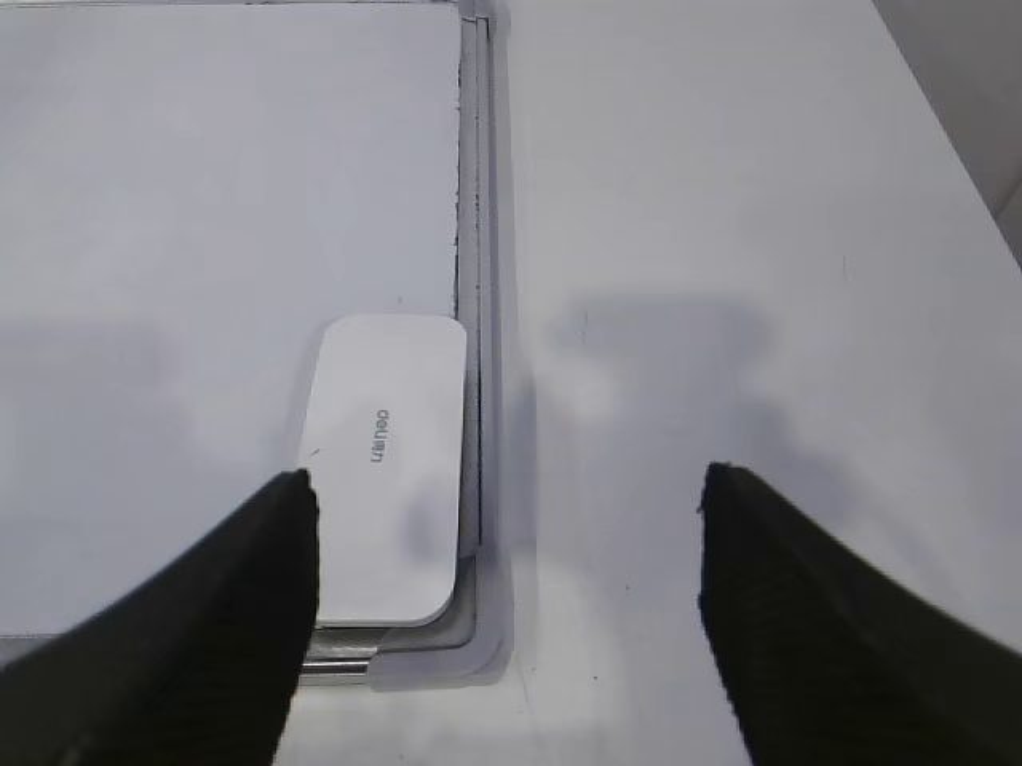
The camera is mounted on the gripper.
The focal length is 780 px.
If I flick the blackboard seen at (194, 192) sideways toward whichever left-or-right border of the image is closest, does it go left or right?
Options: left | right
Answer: left
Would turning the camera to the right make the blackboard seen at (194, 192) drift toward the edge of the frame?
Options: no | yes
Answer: yes
